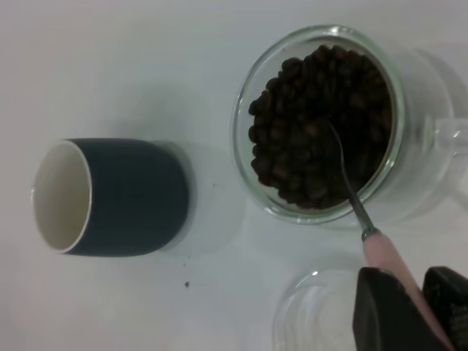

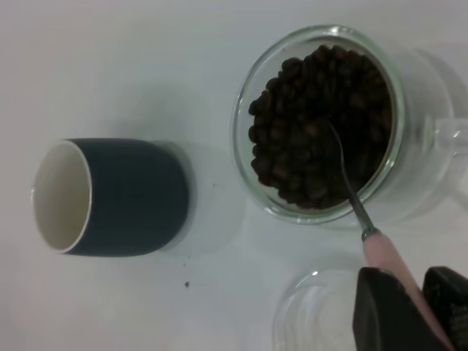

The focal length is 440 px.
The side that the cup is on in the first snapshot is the left.
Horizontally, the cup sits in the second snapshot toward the left.
